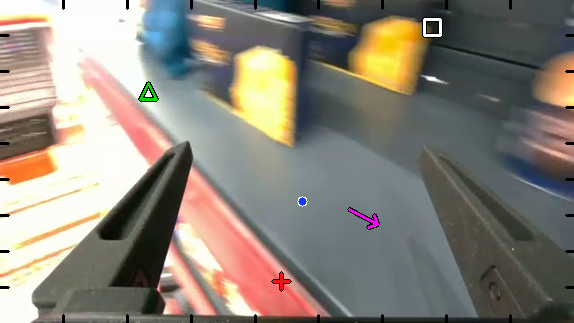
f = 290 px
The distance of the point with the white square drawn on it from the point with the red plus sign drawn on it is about 35.8 centimetres.
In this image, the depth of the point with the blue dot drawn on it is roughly 24.9 centimetres.
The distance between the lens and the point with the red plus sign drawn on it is 21.2 centimetres.
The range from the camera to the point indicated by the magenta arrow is 23.2 centimetres.
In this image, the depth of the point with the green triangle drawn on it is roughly 38.7 centimetres.
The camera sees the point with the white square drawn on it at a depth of 36.8 centimetres.
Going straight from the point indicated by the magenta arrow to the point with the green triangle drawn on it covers 33.2 centimetres.
